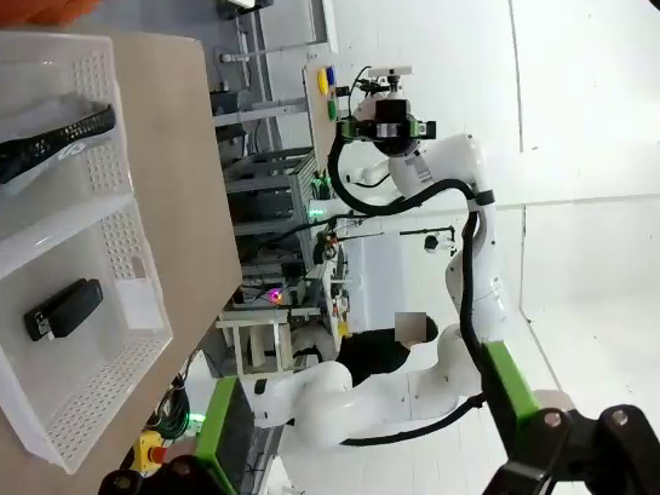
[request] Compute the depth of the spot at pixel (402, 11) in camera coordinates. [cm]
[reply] 336.1 centimetres
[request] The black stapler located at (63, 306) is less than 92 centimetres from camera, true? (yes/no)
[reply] Yes
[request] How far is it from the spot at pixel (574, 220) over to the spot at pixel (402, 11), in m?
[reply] 2.493 metres
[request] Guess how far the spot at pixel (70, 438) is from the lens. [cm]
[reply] 40.7 centimetres
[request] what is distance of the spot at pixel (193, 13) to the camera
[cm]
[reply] 249.5 centimetres
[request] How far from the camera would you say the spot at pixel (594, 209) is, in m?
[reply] 3.658 metres
